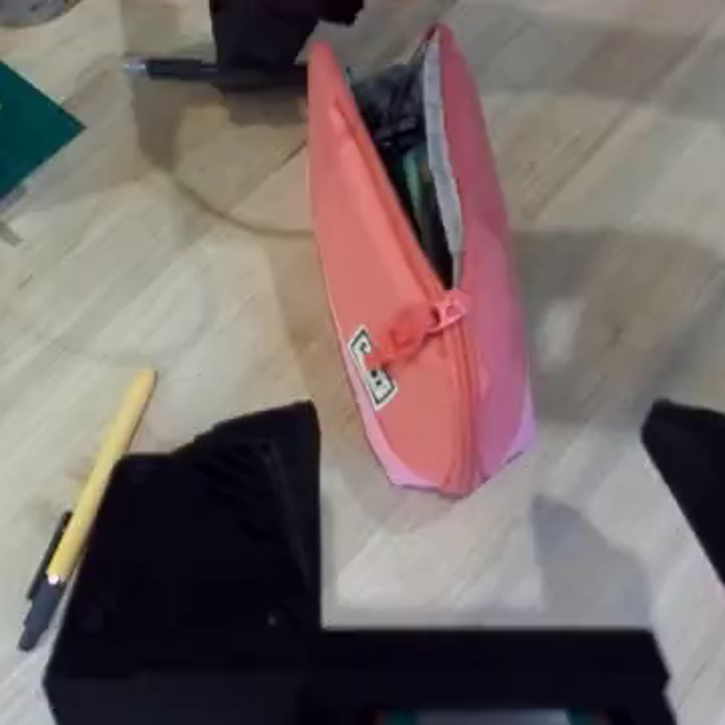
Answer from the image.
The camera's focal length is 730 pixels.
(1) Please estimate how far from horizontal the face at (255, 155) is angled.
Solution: 0°.
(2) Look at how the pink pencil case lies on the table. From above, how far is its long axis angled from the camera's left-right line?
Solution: 78°.
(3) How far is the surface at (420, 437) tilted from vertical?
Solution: 19°.
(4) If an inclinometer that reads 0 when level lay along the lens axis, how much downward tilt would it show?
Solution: 67°.
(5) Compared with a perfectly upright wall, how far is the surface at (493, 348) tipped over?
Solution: 34°.
